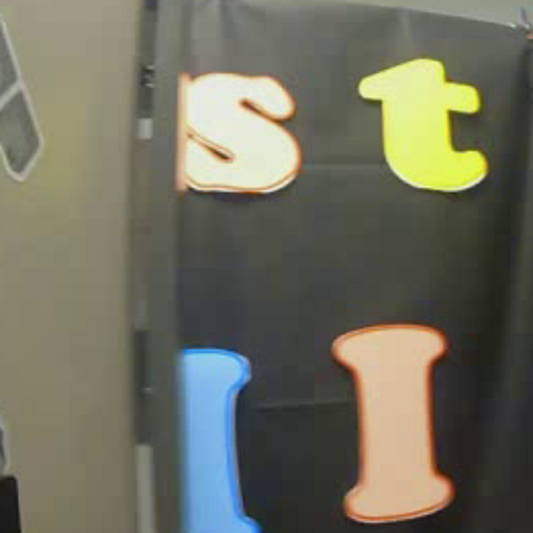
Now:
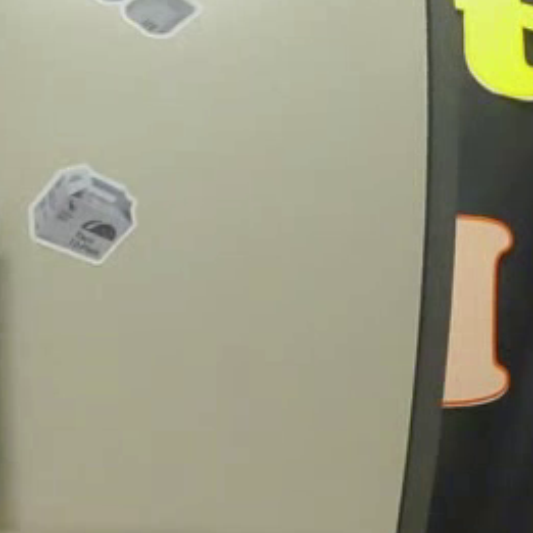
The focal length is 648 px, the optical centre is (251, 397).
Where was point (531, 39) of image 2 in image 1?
[458, 122]
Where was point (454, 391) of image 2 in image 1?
[383, 504]
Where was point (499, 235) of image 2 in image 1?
[428, 342]
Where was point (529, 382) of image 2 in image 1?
[478, 490]
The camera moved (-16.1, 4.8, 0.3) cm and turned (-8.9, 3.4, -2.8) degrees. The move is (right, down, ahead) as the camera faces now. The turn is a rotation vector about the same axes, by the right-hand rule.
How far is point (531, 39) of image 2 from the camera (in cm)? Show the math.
Same point in image 1: (458, 122)
Lens distortion: too large to triangulate
Depth by eye ≈ 87.1 cm
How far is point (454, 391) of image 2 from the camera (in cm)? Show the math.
Same point in image 1: (383, 504)
Lens distortion: too large to triangulate
Depth by eye ≈ 91.4 cm
